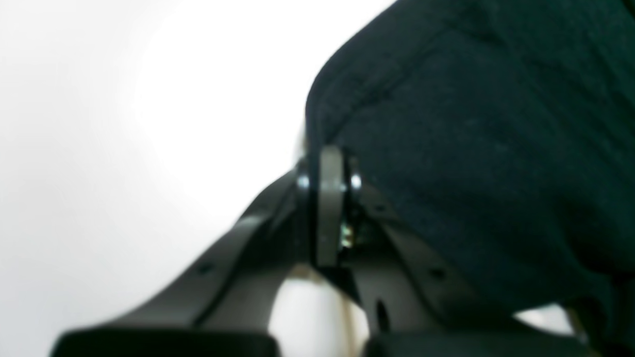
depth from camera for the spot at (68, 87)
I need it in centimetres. 10.5
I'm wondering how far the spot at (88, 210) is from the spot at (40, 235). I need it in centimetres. 1.7
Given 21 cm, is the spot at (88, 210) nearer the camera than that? yes
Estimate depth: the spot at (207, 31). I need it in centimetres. 11.8
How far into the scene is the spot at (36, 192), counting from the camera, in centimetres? 9.7
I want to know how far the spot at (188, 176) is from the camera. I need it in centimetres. 10.7
